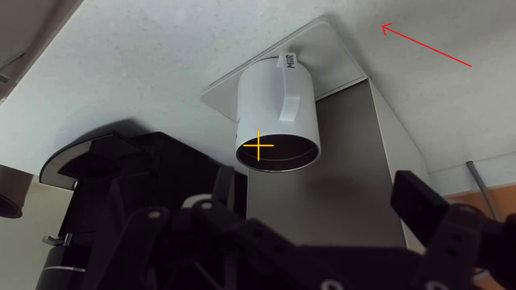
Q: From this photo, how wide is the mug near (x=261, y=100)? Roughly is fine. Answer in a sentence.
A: It's about 8 cm across.
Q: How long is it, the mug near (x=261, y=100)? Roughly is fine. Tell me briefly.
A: Somewhere around 12 cm.
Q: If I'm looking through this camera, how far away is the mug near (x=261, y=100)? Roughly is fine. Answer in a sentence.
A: I'd say 28 cm.
